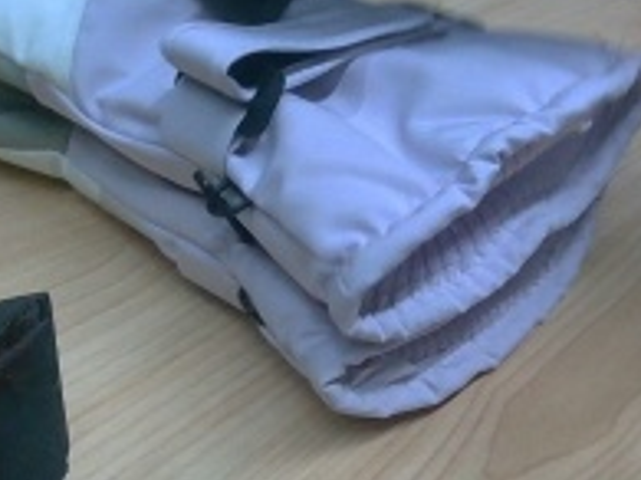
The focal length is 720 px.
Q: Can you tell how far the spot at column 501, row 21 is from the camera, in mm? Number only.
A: 405
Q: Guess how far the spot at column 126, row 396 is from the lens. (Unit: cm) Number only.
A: 17.2
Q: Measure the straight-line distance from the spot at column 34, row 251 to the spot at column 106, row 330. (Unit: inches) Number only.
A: 1.9
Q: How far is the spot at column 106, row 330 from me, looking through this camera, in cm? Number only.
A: 19.2
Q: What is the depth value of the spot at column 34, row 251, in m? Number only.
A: 0.223
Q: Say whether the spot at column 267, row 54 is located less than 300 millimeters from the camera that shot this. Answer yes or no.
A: Yes.
